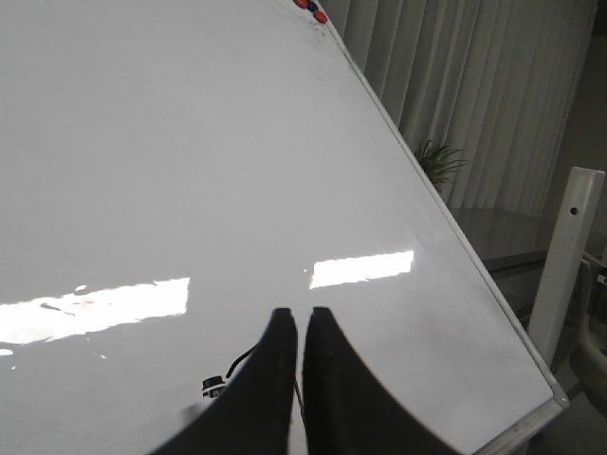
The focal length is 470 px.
**Question:** how far is the surface at column 170, row 15 from the surface at column 311, row 217 in real life
Roughly is fine.
**Answer:** 29 centimetres

**Question:** The surface at column 179, row 422 vs the surface at column 170, row 15: is the first one nearer the camera? Yes or no?
**Answer:** yes

**Question:** which one closer to camera, the surface at column 524, row 378 or the surface at column 320, row 338?
**Answer:** the surface at column 320, row 338

**Question:** What's the straight distance from the surface at column 76, row 190 over to the surface at column 236, row 391? Roughly is fine.
**Answer:** 31 centimetres

